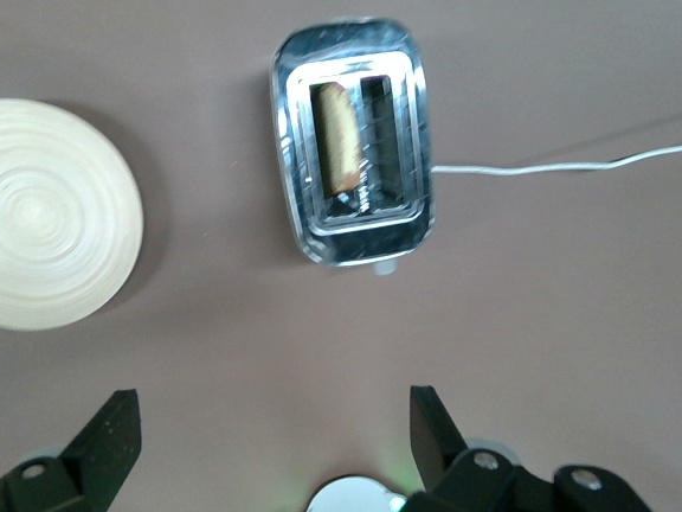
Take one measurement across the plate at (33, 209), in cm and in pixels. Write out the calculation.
Actual size ≈ 31.4 cm
Edge pixels: (33, 101), (33, 328)
Size in pixels = 328 − 101 = 227 px
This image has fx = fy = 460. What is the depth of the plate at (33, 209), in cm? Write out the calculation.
Distance from the camera = focal length × actual size ÷ size in pixels = 460 × 31.4 ÷ 227 = 63.6 cm
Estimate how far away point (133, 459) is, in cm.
14.4
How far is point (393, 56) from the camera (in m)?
0.45
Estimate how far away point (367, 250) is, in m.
0.49
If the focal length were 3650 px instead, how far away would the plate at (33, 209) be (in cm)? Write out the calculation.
Distance from the camera = focal length × actual size ÷ size in pixels = 3650 × 31.4 ÷ 227 = 504.9 cm
